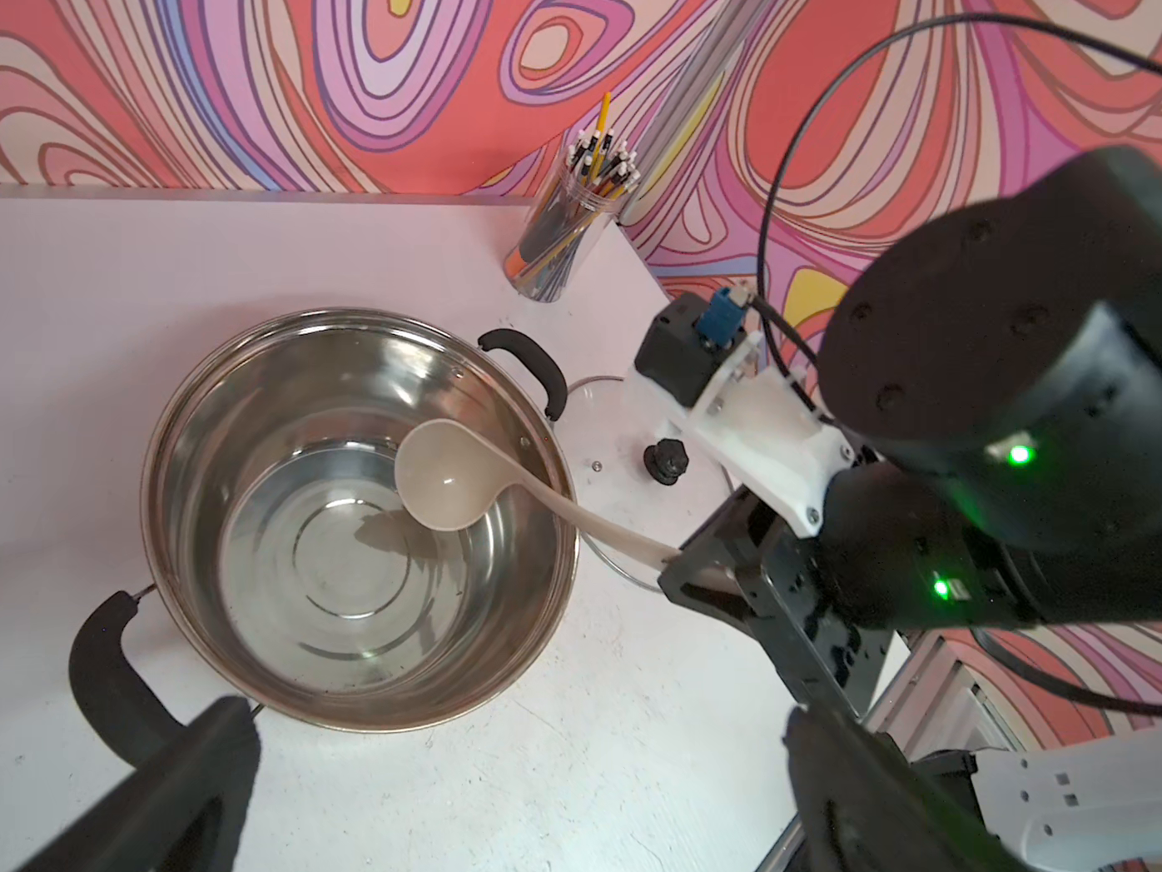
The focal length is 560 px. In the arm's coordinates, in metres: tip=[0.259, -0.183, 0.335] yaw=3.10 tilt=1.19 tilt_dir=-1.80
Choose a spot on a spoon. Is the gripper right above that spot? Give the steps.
Spoon: pixel (457, 471)
Where the gripper would land: (283, 849)
Offset right in the image ~ 0.067 m
Offset up in the image ~ 0.230 m
Image right, in the arm's axes = (cos(yaw), sin(yaw)) = (cos(3.10), sin(3.10)) = (-0.999, 0.042)
Image up, in the arm's axes = (-sin(yaw), cos(yaw)) = (-0.042, -0.999)
Move = offset right * image right + offset up * image up = 0.067 * (-0.999, 0.042) + 0.230 * (-0.042, -0.999) = (-0.077, -0.227) m
Goal = tip + move = (0.259, -0.183) + (-0.077, -0.227) = (0.182, -0.410) m
Distance to move = sqrt((-0.077)**2 + (-0.227)**2) = 0.240 m
Lined up (within 0.02 m)? 0.240 >= 0.02, so no
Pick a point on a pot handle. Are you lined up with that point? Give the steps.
Pot handle: pixel (118, 704)
Where the gripper would land: (283, 849)
Offset right in the image ~ -0.090 m
Offset up in the image ~ 0.038 m
Image right, in the arm's axes = (cos(yaw), sin(yaw)) = (cos(3.10), sin(3.10)) = (-0.999, 0.042)
Image up, in the arm's axes = (-sin(yaw), cos(yaw)) = (-0.042, -0.999)
Move = offset right * image right + offset up * image up = -0.090 * (-0.999, 0.042) + 0.038 * (-0.042, -0.999) = (0.088, -0.042) m
Goal = tip + move = (0.259, -0.183) + (0.088, -0.042) = (0.347, -0.225) m
Distance to move = sqrt(0.088**2 + (-0.042)**2) = 0.098 m
Lined up (within 0.02 m)? 0.098 >= 0.02, so no
